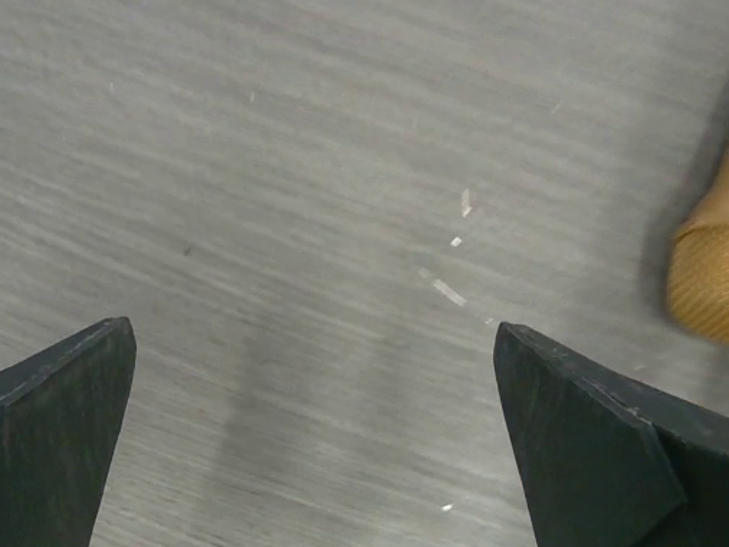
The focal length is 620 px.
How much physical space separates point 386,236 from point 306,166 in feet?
0.145

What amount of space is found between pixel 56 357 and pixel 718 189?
0.799 feet

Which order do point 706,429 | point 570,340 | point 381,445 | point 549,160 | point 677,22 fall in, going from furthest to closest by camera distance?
point 677,22 → point 549,160 → point 570,340 → point 381,445 → point 706,429

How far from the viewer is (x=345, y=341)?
0.788 feet

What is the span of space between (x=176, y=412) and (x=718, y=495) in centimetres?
19.0

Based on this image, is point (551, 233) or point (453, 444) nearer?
point (453, 444)

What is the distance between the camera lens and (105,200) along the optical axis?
242 mm

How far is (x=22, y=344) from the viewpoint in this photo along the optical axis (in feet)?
0.731

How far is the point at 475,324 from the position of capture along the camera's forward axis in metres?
0.249

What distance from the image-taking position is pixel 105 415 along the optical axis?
12.8cm

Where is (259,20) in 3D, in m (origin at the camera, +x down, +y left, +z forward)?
(-0.113, 0.047, 0.272)

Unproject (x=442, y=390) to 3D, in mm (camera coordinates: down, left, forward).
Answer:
(45, -29, 240)

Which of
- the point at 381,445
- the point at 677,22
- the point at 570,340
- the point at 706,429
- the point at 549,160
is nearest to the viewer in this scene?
the point at 706,429

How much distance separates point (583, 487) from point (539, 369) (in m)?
0.025

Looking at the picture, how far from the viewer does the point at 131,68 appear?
0.846ft

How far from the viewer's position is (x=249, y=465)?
22.3cm

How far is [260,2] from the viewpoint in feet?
0.903

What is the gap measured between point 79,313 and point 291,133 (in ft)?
0.365

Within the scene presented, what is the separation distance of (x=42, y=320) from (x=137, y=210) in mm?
55

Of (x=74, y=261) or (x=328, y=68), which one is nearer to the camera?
(x=74, y=261)

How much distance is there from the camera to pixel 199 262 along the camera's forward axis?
0.788 ft

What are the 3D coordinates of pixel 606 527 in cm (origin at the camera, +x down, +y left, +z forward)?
(3.8, -3.6, 9.6)

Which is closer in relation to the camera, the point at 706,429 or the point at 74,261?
the point at 706,429
